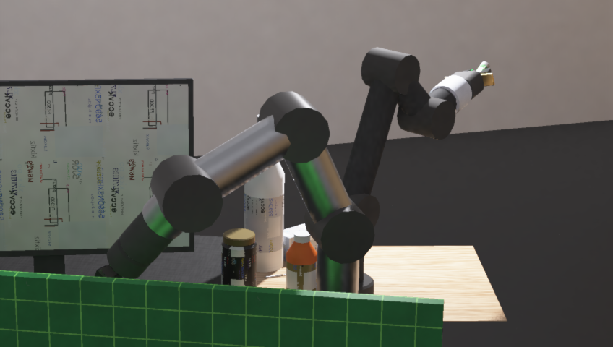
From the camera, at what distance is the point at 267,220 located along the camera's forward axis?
276.9 centimetres

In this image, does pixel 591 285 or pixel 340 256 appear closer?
pixel 340 256

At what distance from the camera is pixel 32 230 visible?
257.6cm

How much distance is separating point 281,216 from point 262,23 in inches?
114.17

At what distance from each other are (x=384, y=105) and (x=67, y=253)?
24.53 inches

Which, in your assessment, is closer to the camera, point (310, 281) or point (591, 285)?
point (310, 281)

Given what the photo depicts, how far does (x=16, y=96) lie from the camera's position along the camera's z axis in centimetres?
249.7

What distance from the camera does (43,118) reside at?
8.250 feet

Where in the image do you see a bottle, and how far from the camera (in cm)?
[301, 263], 263.6 cm

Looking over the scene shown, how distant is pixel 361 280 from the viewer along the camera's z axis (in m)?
2.67

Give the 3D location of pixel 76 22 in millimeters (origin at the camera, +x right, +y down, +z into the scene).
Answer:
(-847, -554, 5367)

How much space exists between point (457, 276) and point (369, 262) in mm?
180

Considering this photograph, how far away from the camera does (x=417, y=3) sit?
5.80 metres

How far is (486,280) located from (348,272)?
0.41m

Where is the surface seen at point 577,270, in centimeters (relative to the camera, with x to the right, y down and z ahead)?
(85.8, 30.6, 462.5)

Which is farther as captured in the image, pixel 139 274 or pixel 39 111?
pixel 39 111

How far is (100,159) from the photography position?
2.55 metres

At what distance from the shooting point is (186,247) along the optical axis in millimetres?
2620
